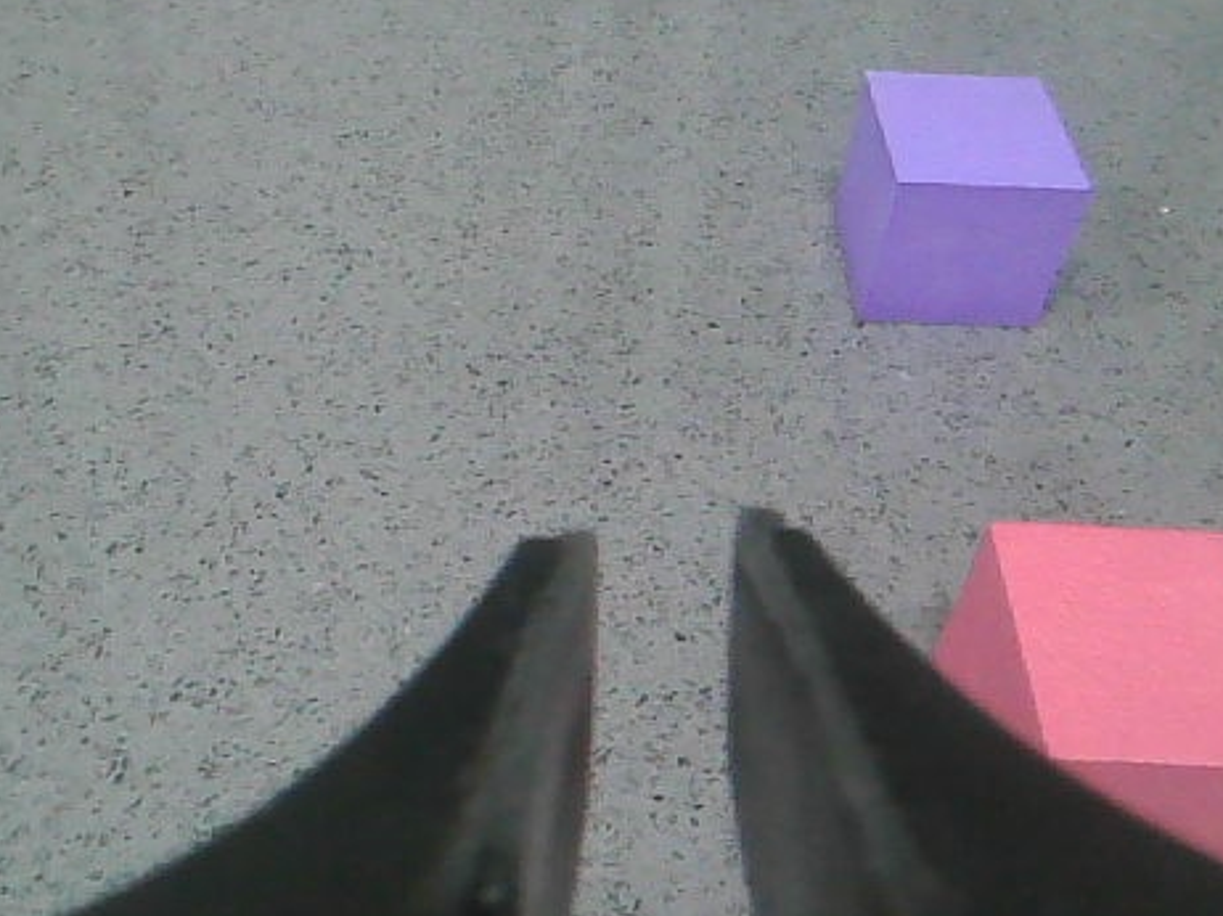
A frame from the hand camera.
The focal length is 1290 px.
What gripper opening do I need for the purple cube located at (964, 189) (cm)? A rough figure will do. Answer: Approximately 9cm
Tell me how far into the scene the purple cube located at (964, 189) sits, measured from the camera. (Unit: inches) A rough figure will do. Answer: Approximately 16in
